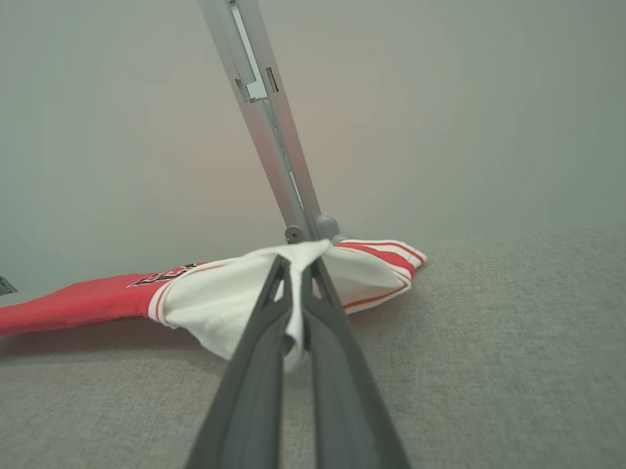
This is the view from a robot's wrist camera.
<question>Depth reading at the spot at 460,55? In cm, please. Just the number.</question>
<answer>41.7</answer>
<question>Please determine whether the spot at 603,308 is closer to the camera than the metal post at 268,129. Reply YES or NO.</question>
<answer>YES</answer>
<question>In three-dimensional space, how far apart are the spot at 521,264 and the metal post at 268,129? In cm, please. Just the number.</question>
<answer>39.2</answer>
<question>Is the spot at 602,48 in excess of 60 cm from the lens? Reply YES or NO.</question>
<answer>NO</answer>
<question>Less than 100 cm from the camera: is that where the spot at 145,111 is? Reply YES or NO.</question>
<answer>YES</answer>
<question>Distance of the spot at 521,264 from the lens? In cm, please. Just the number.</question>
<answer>24.0</answer>
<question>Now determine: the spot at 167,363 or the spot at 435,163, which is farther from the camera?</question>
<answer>spot at 435,163</answer>
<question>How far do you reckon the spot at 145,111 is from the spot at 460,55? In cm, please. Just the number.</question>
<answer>47.3</answer>
